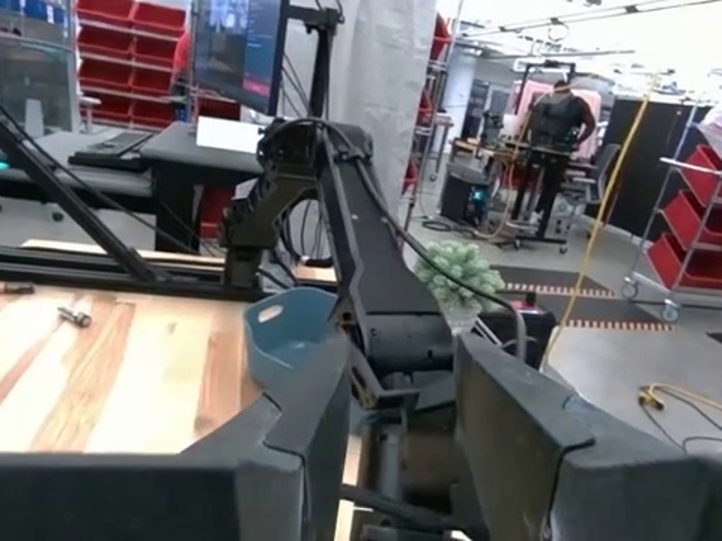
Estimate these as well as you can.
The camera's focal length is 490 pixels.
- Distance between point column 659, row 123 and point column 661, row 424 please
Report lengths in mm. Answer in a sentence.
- Going straight from point column 659, row 123 to point column 661, row 424 covers 2900 millimeters.
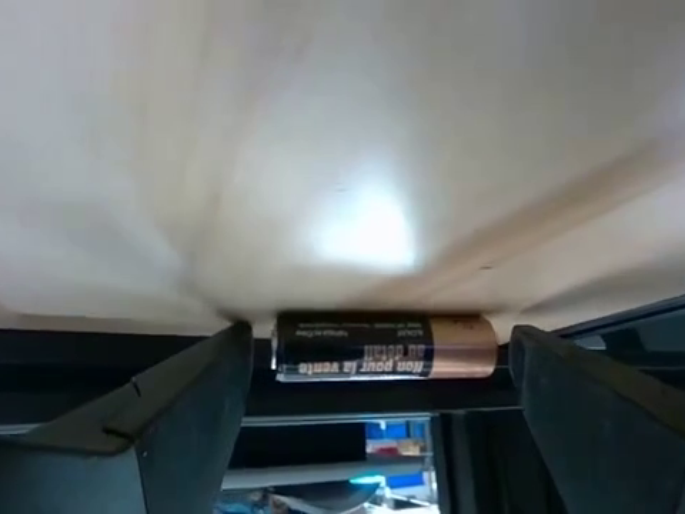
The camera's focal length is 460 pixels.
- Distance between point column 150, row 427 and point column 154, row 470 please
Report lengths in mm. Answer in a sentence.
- Going straight from point column 150, row 427 to point column 154, row 470 covers 6 millimeters.
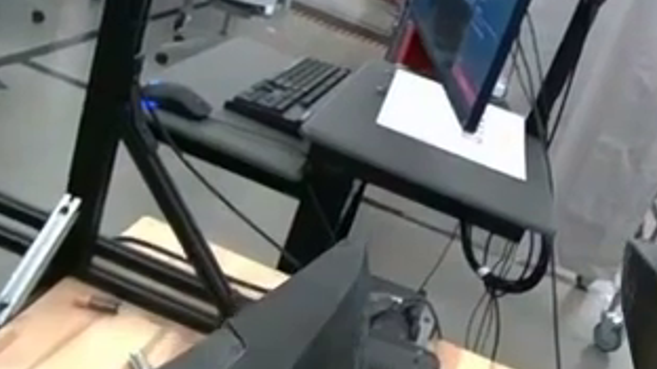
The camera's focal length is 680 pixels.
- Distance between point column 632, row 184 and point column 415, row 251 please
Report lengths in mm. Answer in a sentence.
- Going straight from point column 632, row 184 to point column 415, row 251 covers 883 millimeters.
